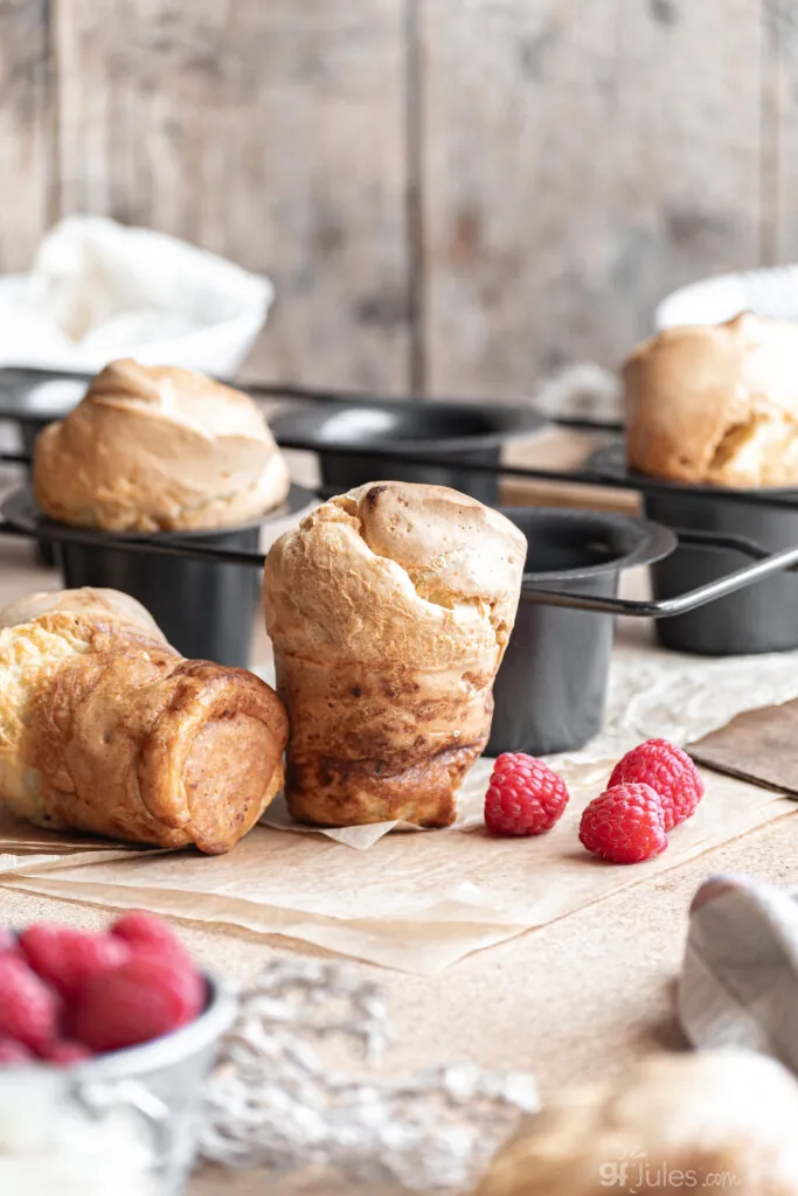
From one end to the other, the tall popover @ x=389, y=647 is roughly 9 centimeters.
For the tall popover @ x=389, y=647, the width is 6 centimeters.
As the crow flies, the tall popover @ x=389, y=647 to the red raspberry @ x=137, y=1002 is 20 centimeters.
